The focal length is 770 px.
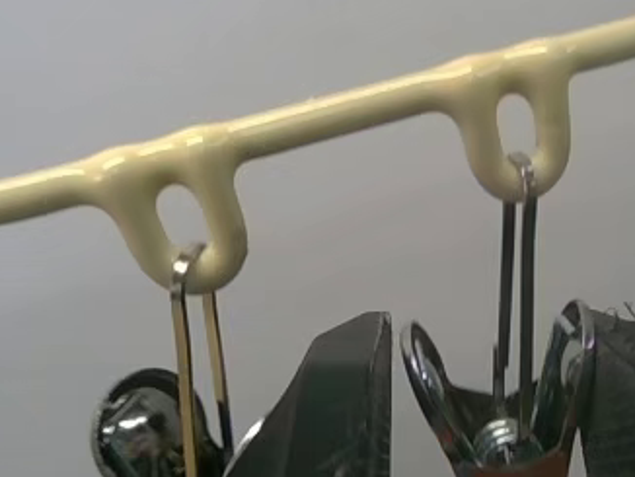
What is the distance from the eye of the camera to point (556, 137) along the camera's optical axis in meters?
0.110

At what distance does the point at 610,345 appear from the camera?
85 mm

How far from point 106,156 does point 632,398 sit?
77mm

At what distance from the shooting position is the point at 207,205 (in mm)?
117

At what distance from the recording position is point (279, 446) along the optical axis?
0.073m

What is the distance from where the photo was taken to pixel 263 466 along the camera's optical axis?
0.233ft

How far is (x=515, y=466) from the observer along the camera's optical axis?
99mm

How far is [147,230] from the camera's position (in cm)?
11.6

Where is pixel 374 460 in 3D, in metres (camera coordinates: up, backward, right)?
(-0.021, -0.070, 0.005)

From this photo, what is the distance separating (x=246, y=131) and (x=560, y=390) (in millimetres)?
55

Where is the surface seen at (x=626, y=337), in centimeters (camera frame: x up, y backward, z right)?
(-1.2, -8.6, 3.6)

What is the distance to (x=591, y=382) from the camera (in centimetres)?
8.7

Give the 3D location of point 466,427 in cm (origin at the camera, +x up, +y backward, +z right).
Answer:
(-2.5, -10.1, 2.0)

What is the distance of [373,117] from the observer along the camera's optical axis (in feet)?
0.363
